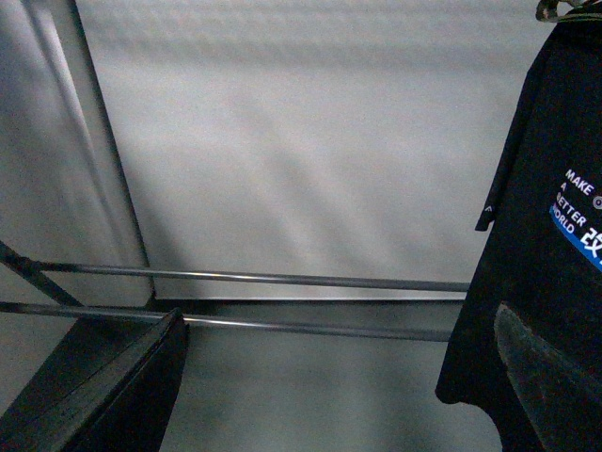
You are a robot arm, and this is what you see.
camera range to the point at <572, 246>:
49.5 cm
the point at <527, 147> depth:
53.4 cm
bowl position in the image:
no bowl visible
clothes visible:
yes
